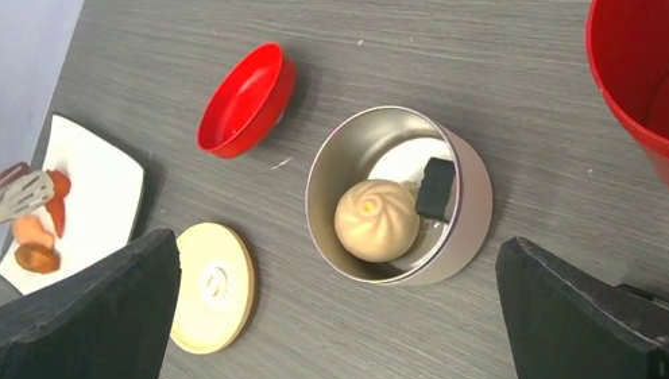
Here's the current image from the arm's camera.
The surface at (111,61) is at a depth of 70.6 cm.
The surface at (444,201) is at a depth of 36.4 cm.
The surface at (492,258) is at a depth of 38.8 cm.
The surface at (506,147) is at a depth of 39.5 cm.
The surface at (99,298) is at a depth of 10.3 cm.
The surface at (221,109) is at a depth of 54.9 cm.
